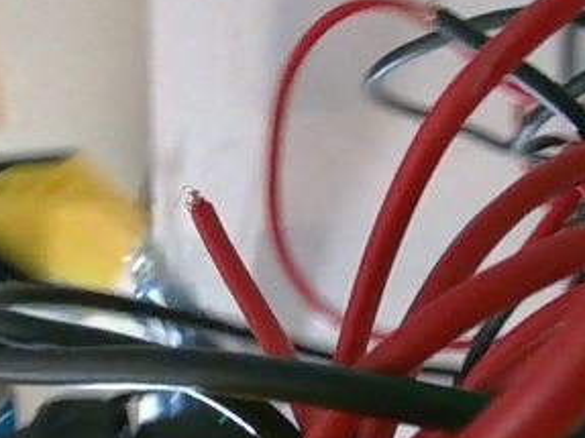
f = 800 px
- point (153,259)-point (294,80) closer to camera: point (294,80)
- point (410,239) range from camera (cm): 30.7
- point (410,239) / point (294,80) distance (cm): 12.3
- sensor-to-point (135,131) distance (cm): 73.9
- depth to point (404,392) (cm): 6.5
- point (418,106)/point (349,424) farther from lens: point (418,106)
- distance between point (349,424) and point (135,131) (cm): 69.2
